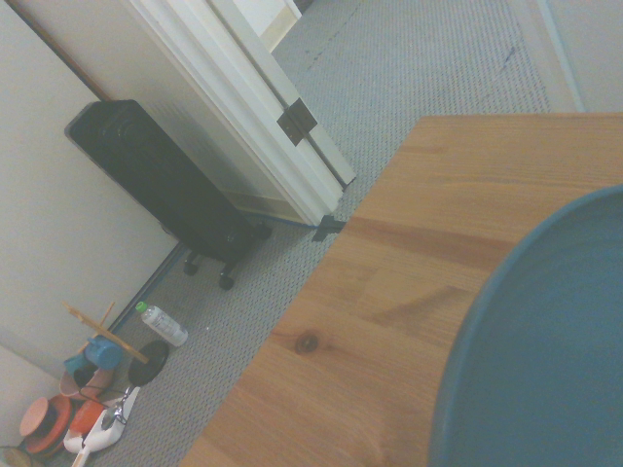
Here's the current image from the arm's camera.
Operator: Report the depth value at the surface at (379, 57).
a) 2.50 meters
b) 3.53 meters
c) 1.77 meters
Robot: a) 2.50 meters
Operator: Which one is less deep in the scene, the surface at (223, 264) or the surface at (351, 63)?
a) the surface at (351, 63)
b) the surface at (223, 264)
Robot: b) the surface at (223, 264)
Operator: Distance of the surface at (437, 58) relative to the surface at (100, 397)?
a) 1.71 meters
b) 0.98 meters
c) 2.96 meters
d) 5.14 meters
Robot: a) 1.71 meters
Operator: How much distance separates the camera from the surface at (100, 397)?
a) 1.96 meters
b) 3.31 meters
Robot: a) 1.96 meters
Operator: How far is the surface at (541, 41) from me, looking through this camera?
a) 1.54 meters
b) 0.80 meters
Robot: b) 0.80 meters
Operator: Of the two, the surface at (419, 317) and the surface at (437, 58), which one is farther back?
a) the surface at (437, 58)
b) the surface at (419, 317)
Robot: a) the surface at (437, 58)
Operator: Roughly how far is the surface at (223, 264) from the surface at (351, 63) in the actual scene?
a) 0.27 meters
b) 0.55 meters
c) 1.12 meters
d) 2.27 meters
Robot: c) 1.12 meters
